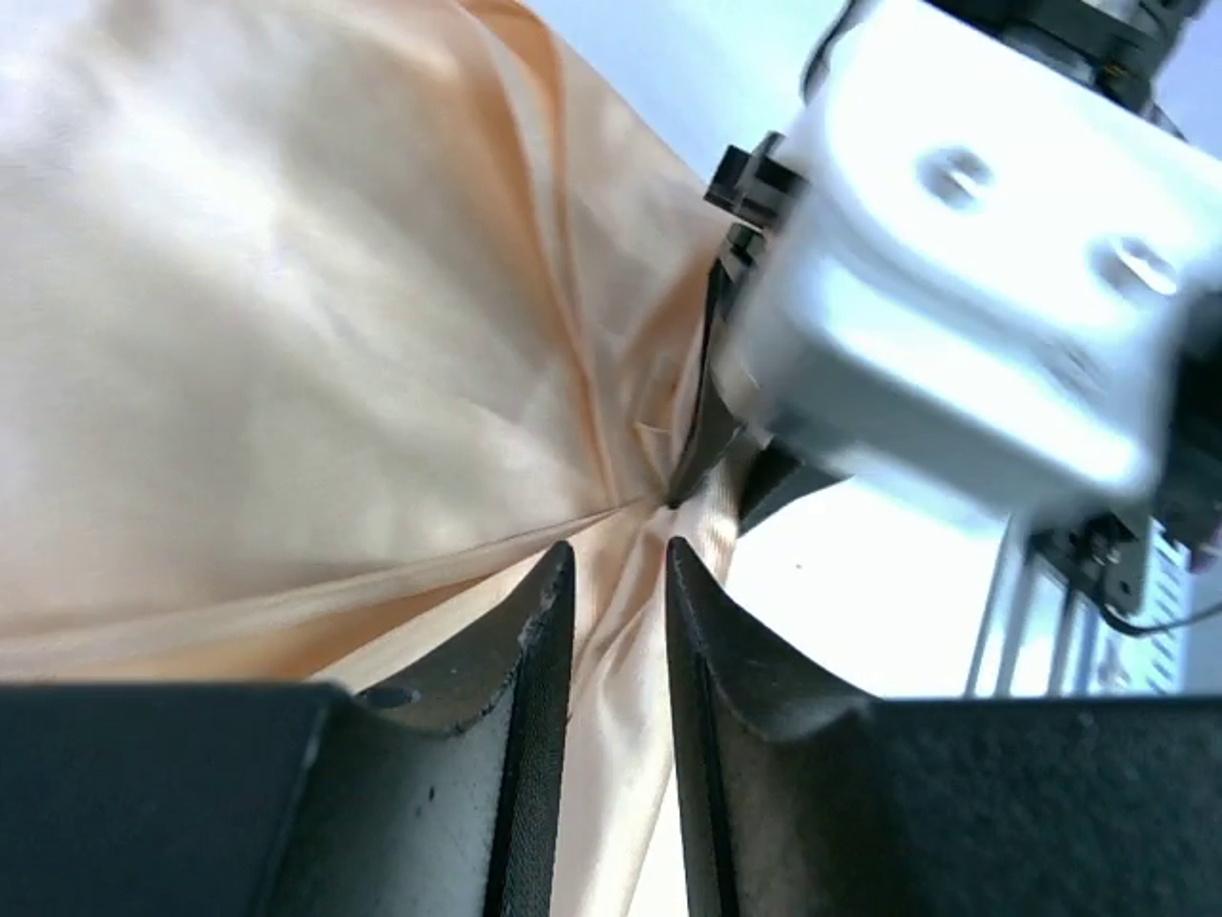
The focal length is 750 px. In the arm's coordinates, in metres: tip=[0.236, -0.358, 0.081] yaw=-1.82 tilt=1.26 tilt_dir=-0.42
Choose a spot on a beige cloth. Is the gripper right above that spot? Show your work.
Beige cloth: pixel (354, 266)
Spot straight below the gripper: (613, 555)
Offset right in the image ≈ -0.050 m
Offset up in the image ≈ 0.091 m
Image right, in the arm's axes = (cos(yaw), sin(yaw)) = (cos(-1.82), sin(-1.82)) = (-0.247, -0.969)
Image up, in the arm's axes = (-sin(yaw), cos(yaw)) = (0.969, -0.247)
Move = offset right · image right + offset up · image up = -0.050 · (-0.247, -0.969) + 0.091 · (0.969, -0.247) = (0.101, 0.026) m
Goal = tip + move = (0.236, -0.358) + (0.101, 0.026) = (0.337, -0.332) m
Length of the move = √(0.101² + 0.026²) = 0.104 m
Lined up (within 0.02 m)? 0.104 ≥ 0.02, so no
